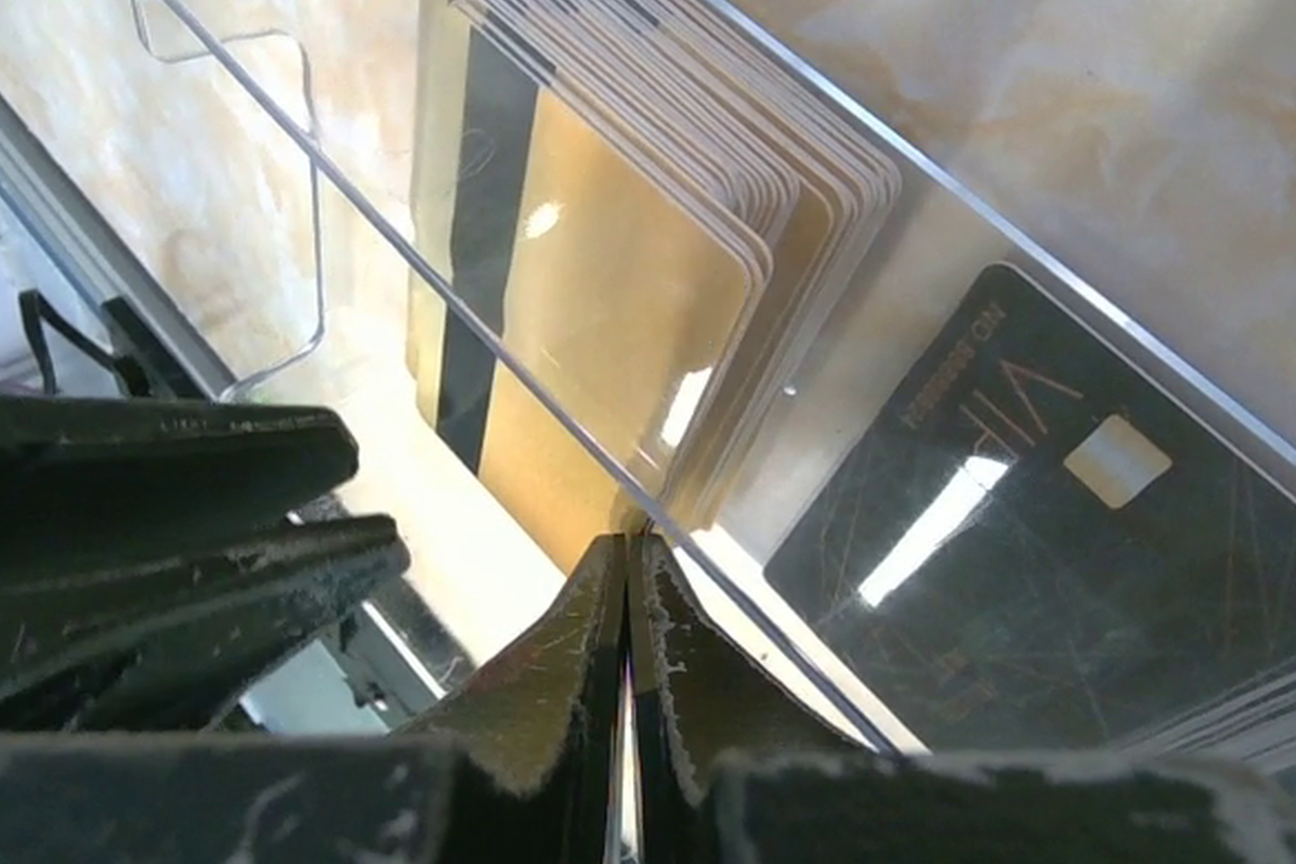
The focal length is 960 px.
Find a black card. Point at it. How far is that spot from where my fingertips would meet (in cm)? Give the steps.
Where the fingertips would meet: pixel (630, 551), depth ≈ 14.9 cm
Black card: pixel (1051, 566), depth ≈ 12.7 cm
Forward = object depth - fingertip depth = 12.7 - 14.9 = -2.2 cm
Right of the fingertips ≈ 5.6 cm
Down from the fingertips ≈ -0.1 cm
Total distance = √(forward² + right² + down²) = √((-2.2)² + 5.6² + (-0.1)²) = 6.0 cm
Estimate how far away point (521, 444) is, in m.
0.15
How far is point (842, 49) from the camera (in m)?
0.12
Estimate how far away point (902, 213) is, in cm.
11.9
